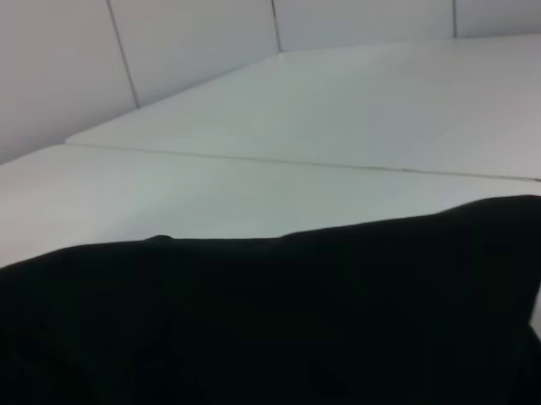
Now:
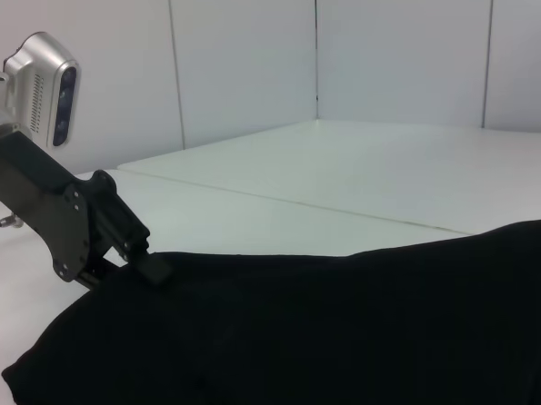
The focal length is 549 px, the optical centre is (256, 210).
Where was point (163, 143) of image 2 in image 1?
[113, 105]
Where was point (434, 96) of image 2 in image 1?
[399, 10]
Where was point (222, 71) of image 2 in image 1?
[165, 15]
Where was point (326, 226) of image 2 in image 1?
[284, 185]
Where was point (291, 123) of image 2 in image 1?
[252, 61]
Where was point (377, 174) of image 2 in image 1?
[342, 111]
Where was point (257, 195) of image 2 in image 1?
[211, 156]
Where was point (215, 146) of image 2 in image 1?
[171, 100]
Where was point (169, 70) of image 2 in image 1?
[105, 23]
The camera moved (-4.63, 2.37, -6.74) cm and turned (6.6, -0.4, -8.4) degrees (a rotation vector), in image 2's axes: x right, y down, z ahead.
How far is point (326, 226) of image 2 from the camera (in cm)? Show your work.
Match in image 1: (284, 185)
Lens distortion: small
Corrected for the turn = (284, 185) rotated by (-6.6, 0.4, 8.4) degrees = (287, 253)
Parallax in x = 287 - 326 = -39 px
Pixels from centre = 287 - 256 = 31 px
Depth = (focal length × move right - pixels from centre × move ahead) / parallax = (549 × (-4.63) - 31 × (-6.74)) / (-39) = (-2541.87 - (-208.94)) / (-39) = -2332.93 / (-39) = 59.8 cm
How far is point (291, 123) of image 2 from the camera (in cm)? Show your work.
Match in image 1: (252, 61)
Lens distortion: small
Corrected for the turn = (252, 61) rotated by (-6.6, 0.4, 8.4) degrees = (273, 128)
Parallax in x = 273 - 291 = -18 px
Pixels from centre = 273 - 256 = 17 px
Depth = (focal length × move right - pixels from centre × move ahead) / parallax = (549 × (-4.63) - 17 × (-6.74)) / (-18) = (-2541.87 - (-114.58)) / (-18) = -2427.29 / (-18) = 134.8 cm
